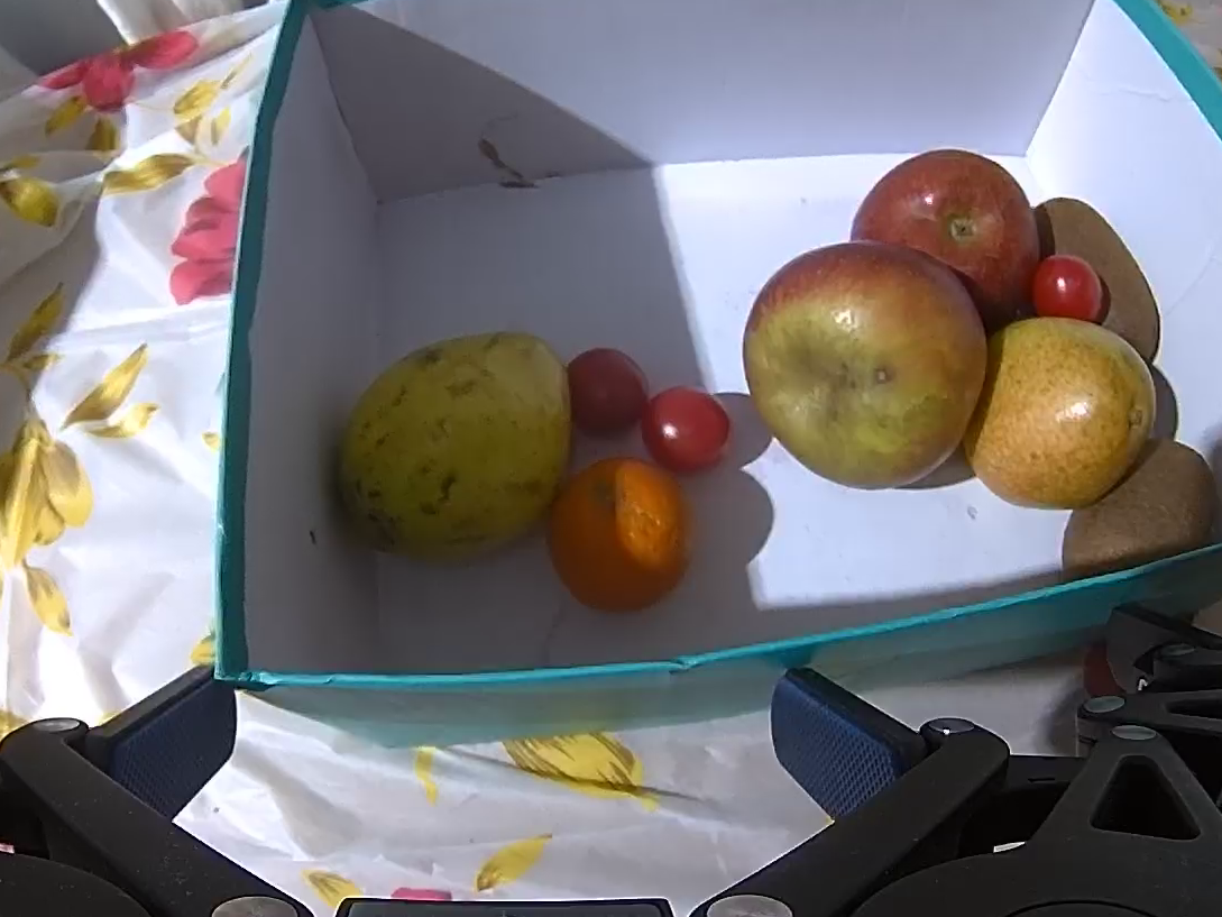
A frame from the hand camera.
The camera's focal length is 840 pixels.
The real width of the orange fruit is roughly 0.037 m.
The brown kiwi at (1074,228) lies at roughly 0.238 m from the camera.
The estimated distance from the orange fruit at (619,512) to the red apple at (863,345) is 0.077 m.
